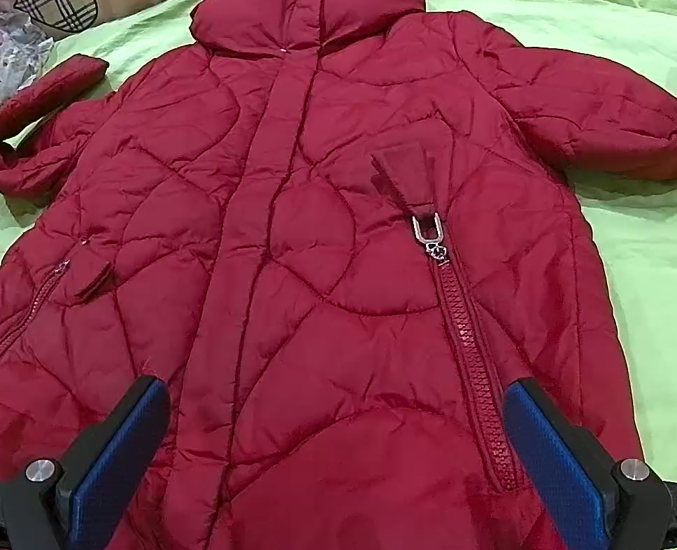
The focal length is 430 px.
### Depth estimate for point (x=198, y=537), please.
0.182 m

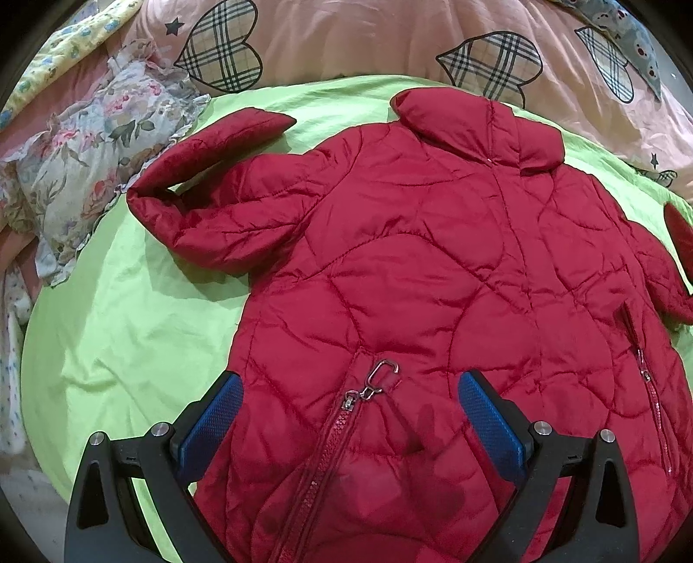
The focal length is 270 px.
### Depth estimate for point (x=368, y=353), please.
0.174 m

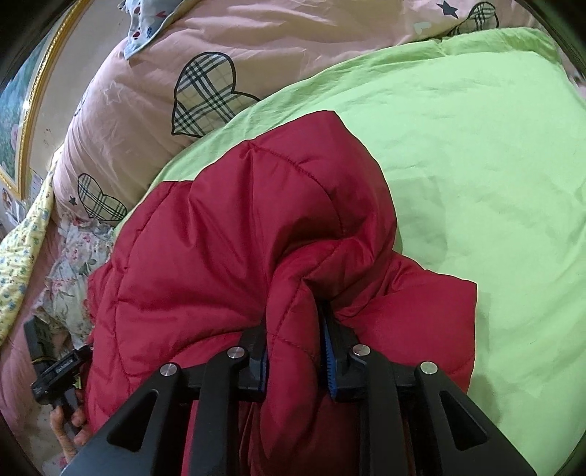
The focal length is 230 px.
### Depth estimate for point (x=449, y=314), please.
0.088 m

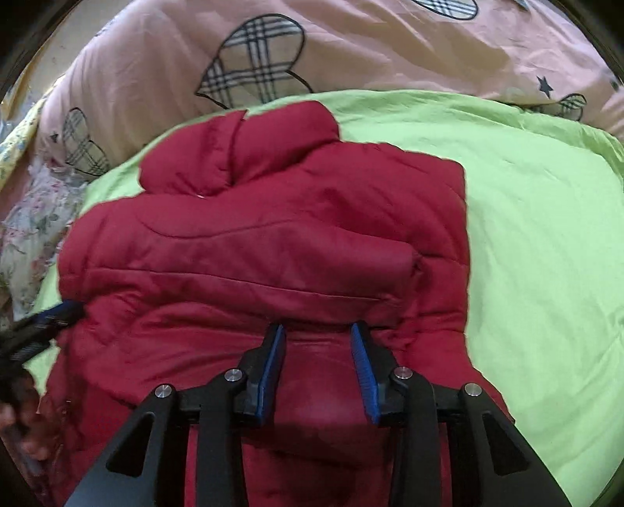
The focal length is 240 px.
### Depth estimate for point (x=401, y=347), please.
0.108 m

